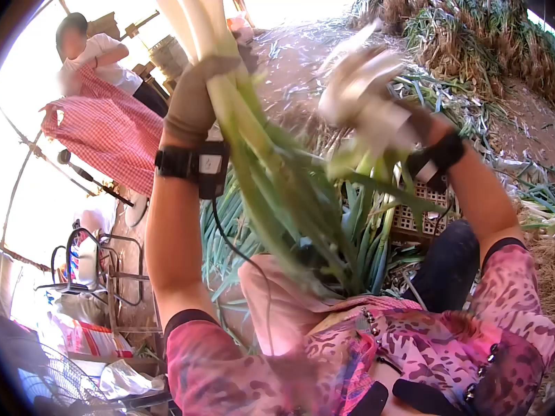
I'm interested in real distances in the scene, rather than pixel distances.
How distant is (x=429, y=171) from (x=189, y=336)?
0.35m

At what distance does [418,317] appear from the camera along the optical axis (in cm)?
22.8

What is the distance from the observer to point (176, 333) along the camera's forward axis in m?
0.18

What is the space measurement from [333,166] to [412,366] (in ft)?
0.93

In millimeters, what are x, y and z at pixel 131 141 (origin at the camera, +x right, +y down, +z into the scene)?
(-647, -290, 746)

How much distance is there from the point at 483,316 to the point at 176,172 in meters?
0.39

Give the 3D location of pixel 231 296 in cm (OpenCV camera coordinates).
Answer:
(-26.0, 48.6, 109.4)

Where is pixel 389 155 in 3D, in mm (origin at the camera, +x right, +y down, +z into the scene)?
(179, -86, 303)

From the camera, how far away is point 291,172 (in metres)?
0.34

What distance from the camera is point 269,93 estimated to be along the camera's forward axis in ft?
6.21

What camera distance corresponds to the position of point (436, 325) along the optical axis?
19.2 centimetres

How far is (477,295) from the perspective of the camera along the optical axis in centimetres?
16.3

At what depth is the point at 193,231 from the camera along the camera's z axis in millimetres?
251

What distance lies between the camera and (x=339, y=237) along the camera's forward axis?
47.7 cm

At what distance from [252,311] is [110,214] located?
101.22 inches

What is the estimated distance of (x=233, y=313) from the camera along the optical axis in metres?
1.07

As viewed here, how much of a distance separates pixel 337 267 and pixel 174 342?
1.299 feet

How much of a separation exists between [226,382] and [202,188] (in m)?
0.21
